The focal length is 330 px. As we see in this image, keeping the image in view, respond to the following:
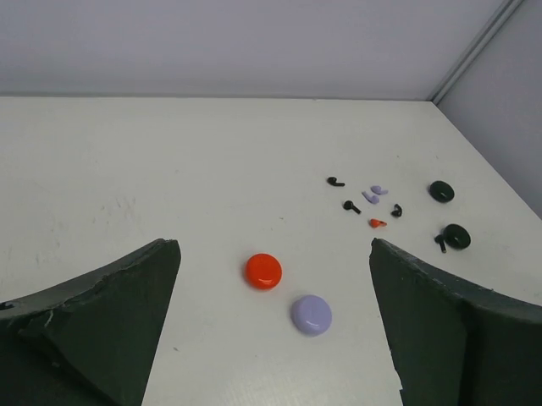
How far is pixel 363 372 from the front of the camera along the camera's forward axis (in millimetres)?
404

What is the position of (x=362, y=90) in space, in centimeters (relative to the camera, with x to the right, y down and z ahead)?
(22.4, -28.2, 80.8)

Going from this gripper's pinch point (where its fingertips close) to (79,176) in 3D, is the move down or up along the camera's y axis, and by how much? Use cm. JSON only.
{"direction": "up", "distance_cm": 5.9}

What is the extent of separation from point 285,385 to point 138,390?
0.978 ft

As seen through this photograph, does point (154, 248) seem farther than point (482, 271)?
No

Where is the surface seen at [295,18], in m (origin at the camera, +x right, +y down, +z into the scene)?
(0.044, -0.337, 0.590)

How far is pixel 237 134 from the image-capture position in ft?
1.949

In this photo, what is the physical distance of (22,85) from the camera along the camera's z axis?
51.0cm

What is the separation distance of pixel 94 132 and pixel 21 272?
9.26 inches

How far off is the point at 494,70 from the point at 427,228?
508mm

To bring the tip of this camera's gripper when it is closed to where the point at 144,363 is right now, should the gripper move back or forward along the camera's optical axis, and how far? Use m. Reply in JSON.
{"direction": "back", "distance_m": 0.033}

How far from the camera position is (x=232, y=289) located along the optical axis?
0.417 meters

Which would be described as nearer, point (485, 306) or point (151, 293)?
point (485, 306)

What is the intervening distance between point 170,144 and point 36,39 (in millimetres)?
231

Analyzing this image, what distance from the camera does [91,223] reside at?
0.414 m

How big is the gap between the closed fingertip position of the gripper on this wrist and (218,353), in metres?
0.269

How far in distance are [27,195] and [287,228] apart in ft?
1.132

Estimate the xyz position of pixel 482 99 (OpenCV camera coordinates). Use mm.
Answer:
(541, -274, 842)

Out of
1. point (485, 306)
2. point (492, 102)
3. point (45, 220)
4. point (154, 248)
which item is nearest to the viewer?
point (485, 306)

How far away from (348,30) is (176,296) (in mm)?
588

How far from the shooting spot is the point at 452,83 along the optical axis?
0.892 metres

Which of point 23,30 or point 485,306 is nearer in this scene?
point 485,306

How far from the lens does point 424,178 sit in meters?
0.689

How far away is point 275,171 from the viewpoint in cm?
56.7

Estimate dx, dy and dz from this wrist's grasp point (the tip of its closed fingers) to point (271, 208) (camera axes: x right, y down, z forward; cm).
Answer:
(0.0, -1.5, 36.6)

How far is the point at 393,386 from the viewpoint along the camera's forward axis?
1.327 ft

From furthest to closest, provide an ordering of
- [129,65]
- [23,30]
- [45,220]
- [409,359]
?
[129,65]
[23,30]
[45,220]
[409,359]
